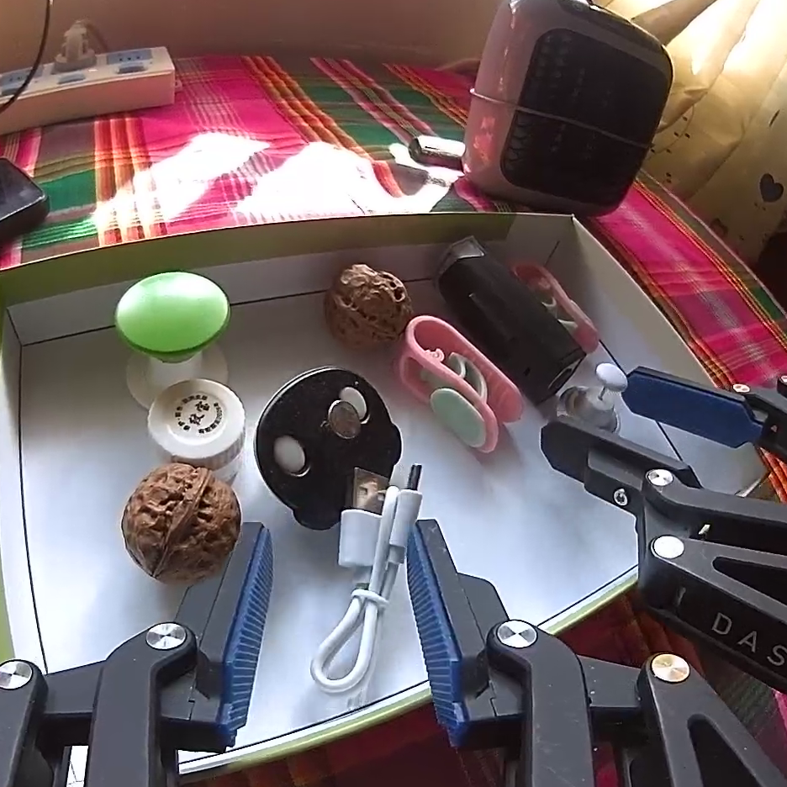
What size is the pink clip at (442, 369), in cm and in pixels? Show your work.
Physical size ≈ 4.2 cm
Endpoints: (405, 334), (499, 423)
Size in the image = √((499 - 405)² + (423 - 334)²) = 129 px
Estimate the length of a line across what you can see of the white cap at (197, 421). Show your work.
Physical size ≈ 2.7 cm
Endpoints: (149, 411), (245, 432)
Size in the image = √((245 - 149)² + (432 - 411)²) = 98 px
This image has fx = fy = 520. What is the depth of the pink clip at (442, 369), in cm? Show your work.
Depth = focal length · physical size / size in the image = 520 · 4.2 / 129 = 16.9 cm
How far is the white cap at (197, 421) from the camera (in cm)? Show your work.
Depth = focal length · physical size / size in the image = 520 · 2.7 / 98 = 14.3 cm
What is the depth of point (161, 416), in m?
0.133
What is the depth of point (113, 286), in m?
0.156
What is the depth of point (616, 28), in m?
0.189
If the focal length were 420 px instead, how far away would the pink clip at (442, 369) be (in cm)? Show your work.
Depth = focal length · physical size / size in the image = 420 · 4.2 / 129 = 13.7 cm
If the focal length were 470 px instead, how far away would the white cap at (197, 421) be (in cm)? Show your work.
Depth = focal length · physical size / size in the image = 470 · 2.7 / 98 = 12.9 cm
